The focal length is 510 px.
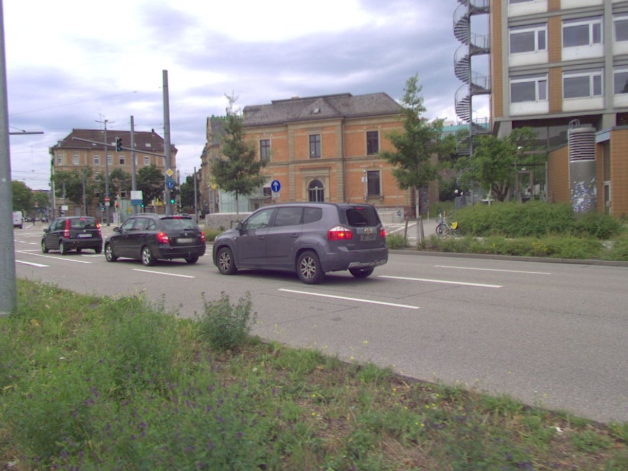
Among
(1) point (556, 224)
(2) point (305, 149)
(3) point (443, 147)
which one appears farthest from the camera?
(2) point (305, 149)

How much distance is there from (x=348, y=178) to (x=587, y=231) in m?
36.0

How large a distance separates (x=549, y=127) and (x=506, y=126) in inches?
143

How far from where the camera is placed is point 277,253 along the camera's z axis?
10.7 m

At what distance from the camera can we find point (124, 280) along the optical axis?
11.9 m

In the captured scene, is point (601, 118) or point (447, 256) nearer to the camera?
point (447, 256)

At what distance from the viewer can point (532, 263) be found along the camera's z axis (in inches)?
598

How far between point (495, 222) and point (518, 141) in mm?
13908

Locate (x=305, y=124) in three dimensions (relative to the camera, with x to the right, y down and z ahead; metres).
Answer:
(-0.96, -11.59, 54.70)

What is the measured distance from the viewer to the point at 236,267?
461 inches

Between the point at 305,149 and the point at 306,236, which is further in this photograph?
the point at 305,149

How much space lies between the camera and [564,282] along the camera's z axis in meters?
10.9

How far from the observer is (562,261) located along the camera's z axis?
14842 millimetres

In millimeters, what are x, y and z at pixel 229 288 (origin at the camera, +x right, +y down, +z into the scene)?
(-1666, 1020, 10131)

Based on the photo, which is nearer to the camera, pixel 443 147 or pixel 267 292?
pixel 267 292

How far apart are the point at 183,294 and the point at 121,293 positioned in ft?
4.10

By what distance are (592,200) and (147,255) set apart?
660 inches

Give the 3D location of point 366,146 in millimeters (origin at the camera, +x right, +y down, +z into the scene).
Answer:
(5604, -9217, 54161)

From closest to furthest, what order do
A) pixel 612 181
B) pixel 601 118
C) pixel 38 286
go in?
pixel 38 286
pixel 612 181
pixel 601 118

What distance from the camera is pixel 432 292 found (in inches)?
370

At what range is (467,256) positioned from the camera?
1696cm

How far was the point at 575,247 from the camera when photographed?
15034mm

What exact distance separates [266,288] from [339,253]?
168cm
